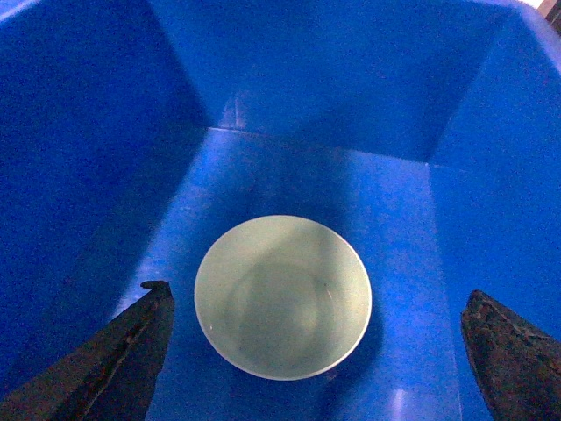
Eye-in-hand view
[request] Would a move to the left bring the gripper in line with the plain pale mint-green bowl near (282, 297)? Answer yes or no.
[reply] Yes.
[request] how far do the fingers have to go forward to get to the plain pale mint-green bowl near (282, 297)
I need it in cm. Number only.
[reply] 13.3
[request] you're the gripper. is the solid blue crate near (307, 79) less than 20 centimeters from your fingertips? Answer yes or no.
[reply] No.
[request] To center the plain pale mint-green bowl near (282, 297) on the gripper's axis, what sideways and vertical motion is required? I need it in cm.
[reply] left: 1.5, then down: 12.4
